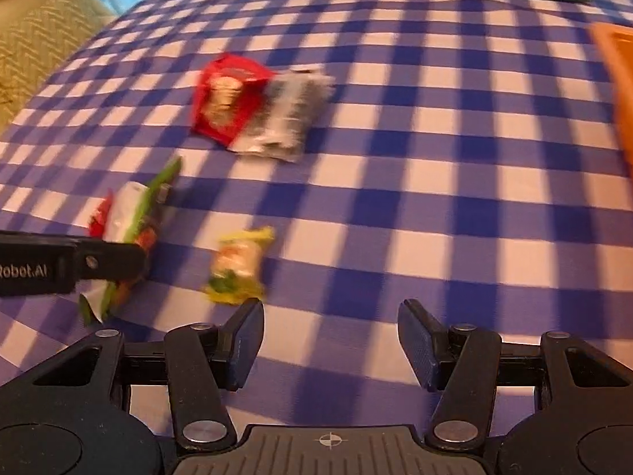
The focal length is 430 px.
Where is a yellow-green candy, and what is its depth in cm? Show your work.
Pixel: (239, 261)
Edge pixels: (213, 259), (260, 268)
Size in pixels = √((260 - 213)² + (268 - 259)²) = 48 px
Real size ≈ 2.5 cm
Depth = focal length · real size / size in pixels = 430 · 2.5 / 48 = 22.4 cm
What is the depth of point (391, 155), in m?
0.265
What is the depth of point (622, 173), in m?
0.224
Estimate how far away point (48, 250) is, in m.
0.128
